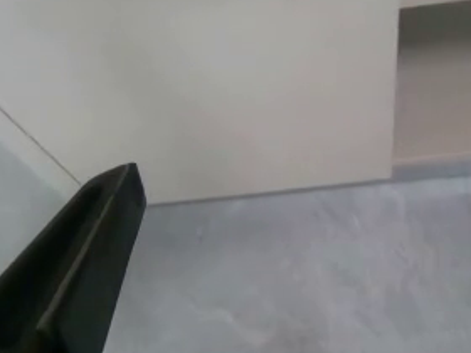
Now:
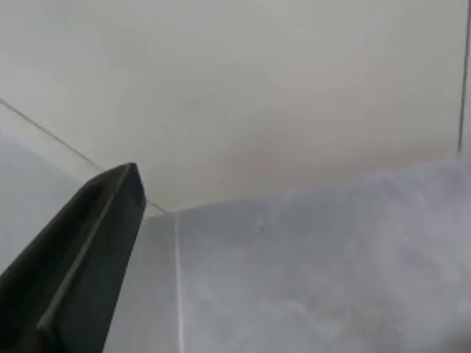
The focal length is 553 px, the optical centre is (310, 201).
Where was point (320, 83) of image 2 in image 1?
[259, 83]
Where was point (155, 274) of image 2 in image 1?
hidden
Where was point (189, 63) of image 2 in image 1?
[136, 45]
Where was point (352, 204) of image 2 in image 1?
[290, 220]
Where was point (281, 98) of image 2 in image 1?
[222, 94]
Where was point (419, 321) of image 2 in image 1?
[343, 338]
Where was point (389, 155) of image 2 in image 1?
[323, 168]
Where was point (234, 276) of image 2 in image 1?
[167, 280]
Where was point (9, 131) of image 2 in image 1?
out of view
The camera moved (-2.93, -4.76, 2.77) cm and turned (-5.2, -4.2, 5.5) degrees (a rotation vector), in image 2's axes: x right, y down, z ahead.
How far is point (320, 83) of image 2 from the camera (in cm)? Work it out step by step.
Match in image 1: (259, 83)
Lens distortion: small
Corrected for the turn = (259, 83) rotated by (5.2, 4.2, -5.5) degrees = (285, 34)
Disparity in y = 34 − 83 = -49 px
Pixels from centre = 34 − 201 = -167 px
Depth = (focal length × move down − pixels from centre × move ahead) / disparity = (553 × (-4.76) − (-167) × 2.77) / (-49) = (-2632.28 − (-462.59)) / (-49) = -2169.69 / (-49) = 44.3 cm
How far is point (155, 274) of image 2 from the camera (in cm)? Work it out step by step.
Match in image 1: hidden, so can't triangulate
Depth ≈ 72.1 cm
